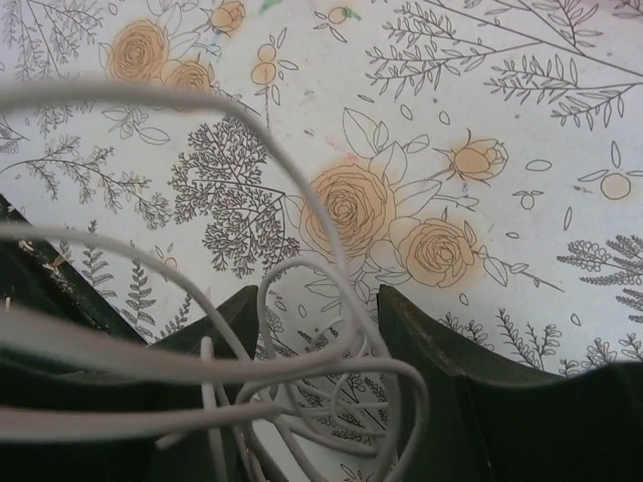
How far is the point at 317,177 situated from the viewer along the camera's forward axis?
17.2 centimetres

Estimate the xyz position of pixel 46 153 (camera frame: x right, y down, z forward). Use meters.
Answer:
(-0.159, -0.053, 0.226)

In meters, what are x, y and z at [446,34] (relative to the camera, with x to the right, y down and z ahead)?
(0.051, -0.086, 0.160)

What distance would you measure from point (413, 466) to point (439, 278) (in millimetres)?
76

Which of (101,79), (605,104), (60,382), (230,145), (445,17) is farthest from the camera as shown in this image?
(101,79)

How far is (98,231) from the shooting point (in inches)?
8.22

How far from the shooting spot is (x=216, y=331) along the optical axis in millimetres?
97

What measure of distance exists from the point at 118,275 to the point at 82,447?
0.17 meters

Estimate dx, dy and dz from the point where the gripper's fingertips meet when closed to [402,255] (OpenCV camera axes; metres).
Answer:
(0.033, -0.015, 0.009)

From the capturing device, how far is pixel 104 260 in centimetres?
20.6

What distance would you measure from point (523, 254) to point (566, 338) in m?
0.03

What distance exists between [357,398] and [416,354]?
0.08 m

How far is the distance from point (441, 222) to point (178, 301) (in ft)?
0.41

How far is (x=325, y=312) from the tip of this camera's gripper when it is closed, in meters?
0.02

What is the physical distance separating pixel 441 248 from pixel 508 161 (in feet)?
0.14

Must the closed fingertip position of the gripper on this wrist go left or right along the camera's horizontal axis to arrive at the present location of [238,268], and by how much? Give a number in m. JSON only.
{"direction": "left", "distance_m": 0.037}

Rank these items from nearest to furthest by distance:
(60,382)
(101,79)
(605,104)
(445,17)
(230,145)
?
(60,382)
(605,104)
(445,17)
(230,145)
(101,79)

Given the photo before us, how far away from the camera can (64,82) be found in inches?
8.89

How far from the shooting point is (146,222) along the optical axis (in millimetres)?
199

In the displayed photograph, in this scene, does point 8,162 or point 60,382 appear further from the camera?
point 8,162

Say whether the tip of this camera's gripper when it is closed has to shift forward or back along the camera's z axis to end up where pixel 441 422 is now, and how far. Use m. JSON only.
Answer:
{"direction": "back", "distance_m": 0.078}

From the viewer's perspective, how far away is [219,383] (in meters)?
0.09

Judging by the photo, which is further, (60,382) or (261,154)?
(261,154)

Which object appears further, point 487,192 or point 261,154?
point 261,154

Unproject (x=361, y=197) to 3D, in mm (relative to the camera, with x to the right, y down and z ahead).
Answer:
(16, -20, 165)

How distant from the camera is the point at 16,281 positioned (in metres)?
0.23

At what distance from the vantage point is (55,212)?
0.22 m
